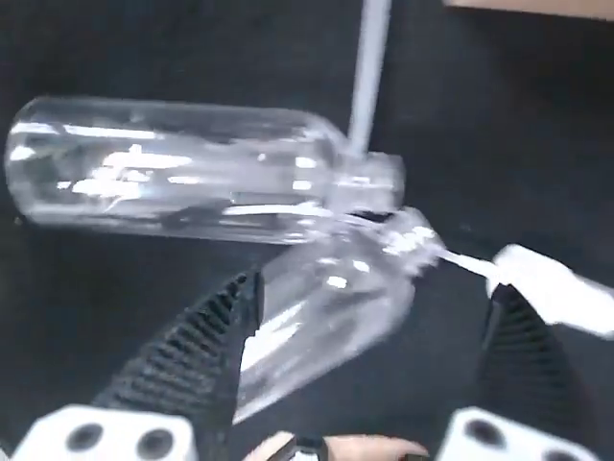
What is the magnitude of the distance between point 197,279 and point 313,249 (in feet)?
0.159

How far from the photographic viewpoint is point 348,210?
15.5cm

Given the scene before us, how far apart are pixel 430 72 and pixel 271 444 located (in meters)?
0.174

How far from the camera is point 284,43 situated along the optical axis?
0.138 metres

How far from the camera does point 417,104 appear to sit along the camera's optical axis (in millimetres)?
141

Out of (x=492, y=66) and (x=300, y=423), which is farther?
(x=300, y=423)

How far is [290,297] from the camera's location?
16.9cm

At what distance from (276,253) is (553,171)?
101mm

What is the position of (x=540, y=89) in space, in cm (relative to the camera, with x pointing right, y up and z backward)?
(7.5, 4.2, -13.6)

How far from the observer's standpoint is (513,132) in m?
0.143

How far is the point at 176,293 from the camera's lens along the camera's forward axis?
17.6 cm

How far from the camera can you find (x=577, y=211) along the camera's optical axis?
0.156 m

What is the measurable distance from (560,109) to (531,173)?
0.022m

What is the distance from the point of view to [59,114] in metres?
0.149

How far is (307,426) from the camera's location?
20.0 cm

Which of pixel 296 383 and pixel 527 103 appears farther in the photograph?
pixel 296 383

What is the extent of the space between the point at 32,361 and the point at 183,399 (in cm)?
15.1

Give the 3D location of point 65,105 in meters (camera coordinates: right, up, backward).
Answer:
(-0.080, 0.041, -0.148)

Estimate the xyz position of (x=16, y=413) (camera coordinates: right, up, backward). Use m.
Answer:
(-0.137, -0.091, -0.210)

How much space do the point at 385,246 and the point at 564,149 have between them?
67 millimetres

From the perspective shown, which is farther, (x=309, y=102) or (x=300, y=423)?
(x=300, y=423)
